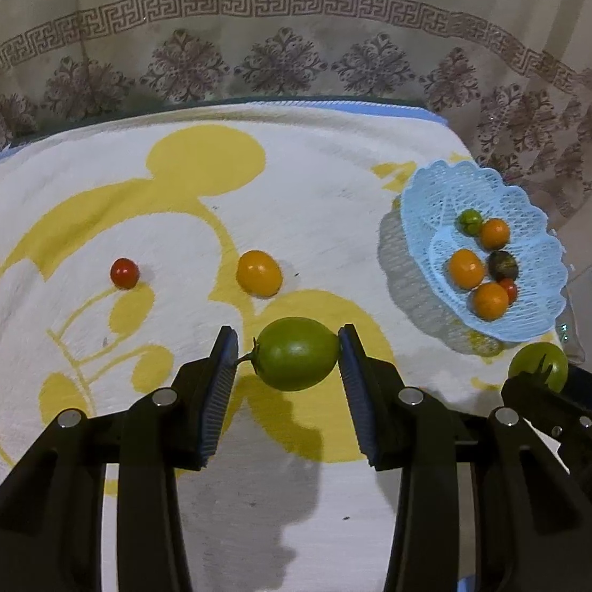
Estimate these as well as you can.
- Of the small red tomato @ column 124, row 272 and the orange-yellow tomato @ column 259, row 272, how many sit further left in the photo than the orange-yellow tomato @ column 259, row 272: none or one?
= one
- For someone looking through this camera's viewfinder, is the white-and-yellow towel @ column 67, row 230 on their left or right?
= left
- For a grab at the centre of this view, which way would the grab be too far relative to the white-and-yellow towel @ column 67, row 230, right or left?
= right
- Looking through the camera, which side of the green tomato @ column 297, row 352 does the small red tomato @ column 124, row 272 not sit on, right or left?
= right
